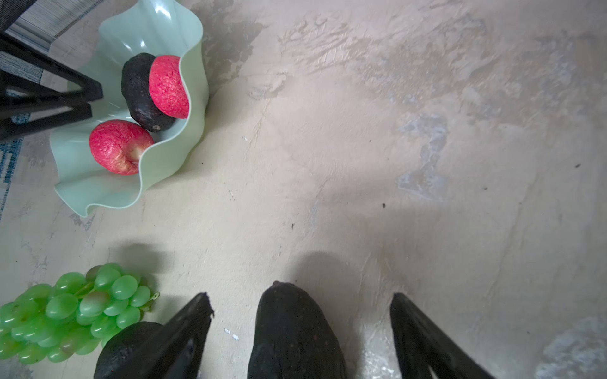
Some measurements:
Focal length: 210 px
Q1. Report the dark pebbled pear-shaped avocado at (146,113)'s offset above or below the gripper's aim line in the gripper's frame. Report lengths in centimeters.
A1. 4.9cm up

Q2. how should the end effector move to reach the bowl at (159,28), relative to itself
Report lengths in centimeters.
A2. 16.2cm to the left; 13.1cm up; 24.3cm forward

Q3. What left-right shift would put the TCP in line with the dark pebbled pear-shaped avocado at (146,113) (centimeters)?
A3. 16.6cm to the left

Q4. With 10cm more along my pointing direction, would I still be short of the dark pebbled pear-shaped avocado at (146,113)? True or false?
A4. true

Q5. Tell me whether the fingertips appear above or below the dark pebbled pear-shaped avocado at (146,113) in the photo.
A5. below

